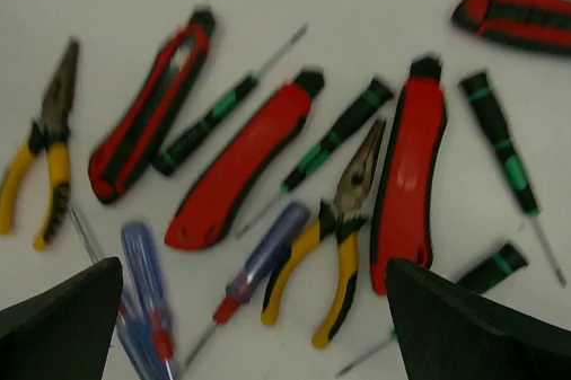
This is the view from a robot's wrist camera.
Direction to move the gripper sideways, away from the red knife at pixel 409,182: left.
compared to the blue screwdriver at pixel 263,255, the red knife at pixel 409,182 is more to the right in this shot.
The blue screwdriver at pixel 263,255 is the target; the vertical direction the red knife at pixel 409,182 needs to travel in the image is down.
